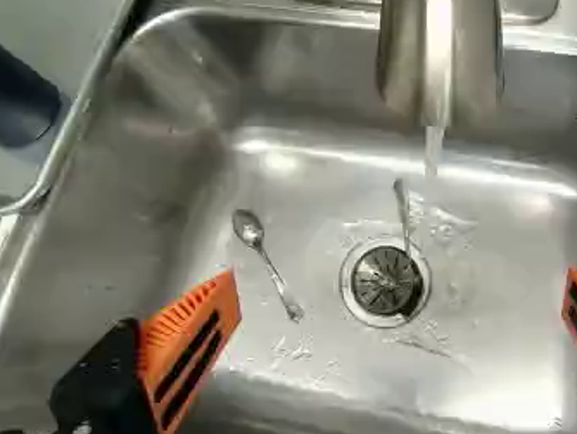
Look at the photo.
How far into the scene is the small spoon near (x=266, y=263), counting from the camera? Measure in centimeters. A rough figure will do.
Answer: around 56 cm
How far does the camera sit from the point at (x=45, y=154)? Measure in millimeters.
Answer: around 409 mm
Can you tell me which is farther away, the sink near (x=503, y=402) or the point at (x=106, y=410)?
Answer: the sink near (x=503, y=402)
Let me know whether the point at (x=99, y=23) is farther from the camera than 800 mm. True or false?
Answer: false
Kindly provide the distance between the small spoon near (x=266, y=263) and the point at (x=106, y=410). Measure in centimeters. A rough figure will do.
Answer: around 43 cm
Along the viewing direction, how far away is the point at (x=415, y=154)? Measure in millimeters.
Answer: around 517 mm
